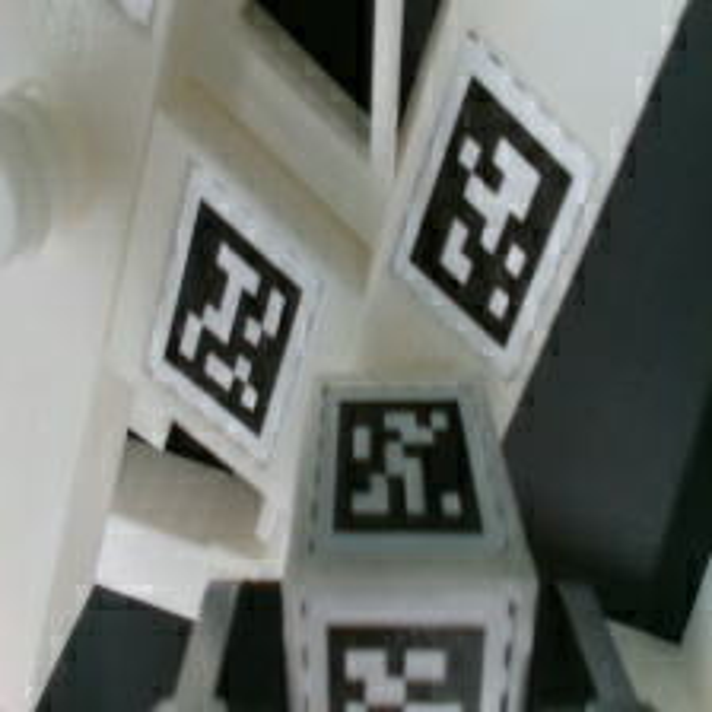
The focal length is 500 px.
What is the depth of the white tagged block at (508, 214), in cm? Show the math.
Physical span ≈ 2.7 cm
Edge pixels: (420, 184), (571, 236)
Span in the image = √((571 − 420)² + (236 − 184)²) = 160 px
Distance = focal length × physical span / span in the image = 500 × 2.7 / 160 = 8.4 cm
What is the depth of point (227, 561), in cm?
18.6
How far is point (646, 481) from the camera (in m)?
0.210
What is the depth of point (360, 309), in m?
0.093
